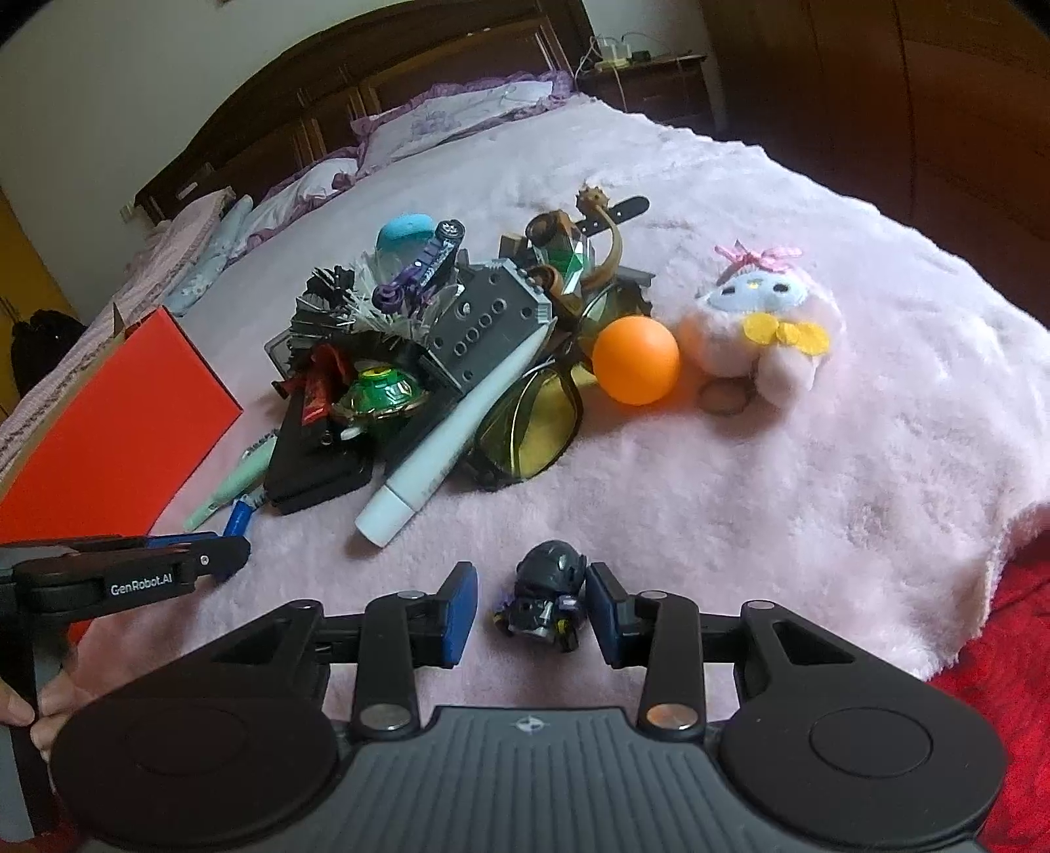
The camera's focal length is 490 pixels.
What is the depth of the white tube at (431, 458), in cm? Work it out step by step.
Real span ≈ 12.1 cm
Edges: (367, 539), (535, 330)
Span in pixels = √((535 - 367)² + (539 - 330)²) = 268 px
Depth = focal length × real span / span in pixels = 490 × 12.1 / 268 = 22.1 cm
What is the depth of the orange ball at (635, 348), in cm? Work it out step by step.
Real span ≈ 4.0 cm
Edges: (635, 315), (635, 405)
Span in pixels = 405 - 315 = 90 px
Depth = focal length × real span / span in pixels = 490 × 4.0 / 90 = 21.8 cm
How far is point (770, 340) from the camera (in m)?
0.18
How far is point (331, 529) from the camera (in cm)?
23.5
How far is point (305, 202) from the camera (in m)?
1.28
